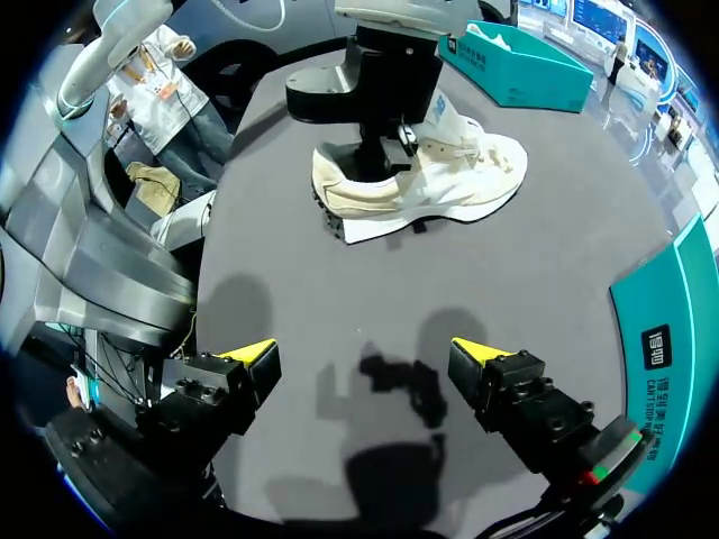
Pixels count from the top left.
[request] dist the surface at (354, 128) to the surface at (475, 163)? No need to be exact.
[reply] approximately 10 inches
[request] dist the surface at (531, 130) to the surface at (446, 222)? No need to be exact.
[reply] approximately 12 inches
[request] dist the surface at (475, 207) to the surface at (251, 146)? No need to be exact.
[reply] approximately 18 inches
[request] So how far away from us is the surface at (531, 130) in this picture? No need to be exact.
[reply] approximately 13 inches
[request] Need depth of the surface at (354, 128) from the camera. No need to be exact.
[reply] approximately 16 inches
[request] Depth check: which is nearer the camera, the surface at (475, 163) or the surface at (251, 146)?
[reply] the surface at (475, 163)
